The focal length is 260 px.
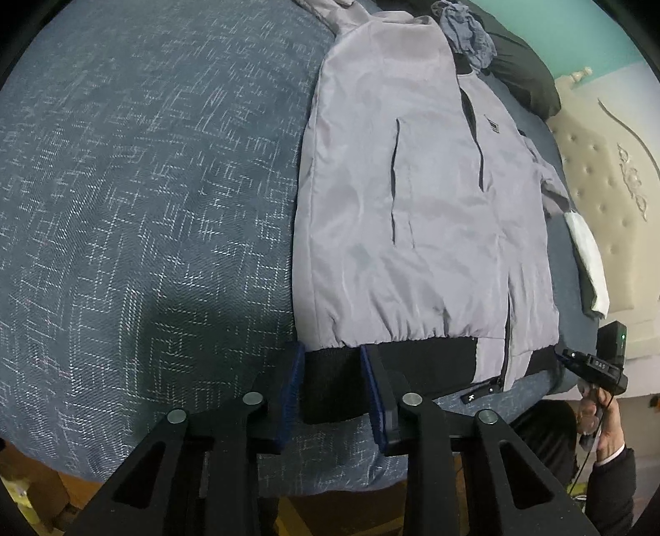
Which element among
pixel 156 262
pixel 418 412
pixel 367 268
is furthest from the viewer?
pixel 367 268

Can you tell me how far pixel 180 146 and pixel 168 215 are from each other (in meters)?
0.050

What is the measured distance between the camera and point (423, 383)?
0.534 ft

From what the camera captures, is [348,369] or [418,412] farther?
[348,369]

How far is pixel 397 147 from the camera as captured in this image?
0.217 m

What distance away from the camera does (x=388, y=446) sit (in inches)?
2.51

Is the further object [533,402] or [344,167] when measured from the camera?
[533,402]

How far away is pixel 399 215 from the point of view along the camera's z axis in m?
0.198

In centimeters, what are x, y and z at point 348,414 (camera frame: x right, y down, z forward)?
(1.1, 8.8, 13.6)

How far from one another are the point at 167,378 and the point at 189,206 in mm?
95

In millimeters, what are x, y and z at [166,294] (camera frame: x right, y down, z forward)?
(-84, 13, 112)

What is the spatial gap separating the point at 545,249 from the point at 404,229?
37.7 centimetres

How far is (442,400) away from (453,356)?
0.135 feet

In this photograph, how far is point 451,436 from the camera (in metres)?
0.063

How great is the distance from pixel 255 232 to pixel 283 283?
35 mm

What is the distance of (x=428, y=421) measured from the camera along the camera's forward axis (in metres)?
0.065

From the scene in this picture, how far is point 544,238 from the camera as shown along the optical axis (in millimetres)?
361

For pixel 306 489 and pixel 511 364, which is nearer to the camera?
pixel 306 489

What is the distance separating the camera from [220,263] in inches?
5.16

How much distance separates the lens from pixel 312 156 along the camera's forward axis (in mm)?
163

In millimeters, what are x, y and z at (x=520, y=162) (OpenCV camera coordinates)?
(386, -221, 382)

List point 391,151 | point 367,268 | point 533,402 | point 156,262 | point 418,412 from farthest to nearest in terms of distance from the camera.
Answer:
point 533,402
point 391,151
point 367,268
point 156,262
point 418,412

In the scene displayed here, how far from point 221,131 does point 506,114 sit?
24.17 inches
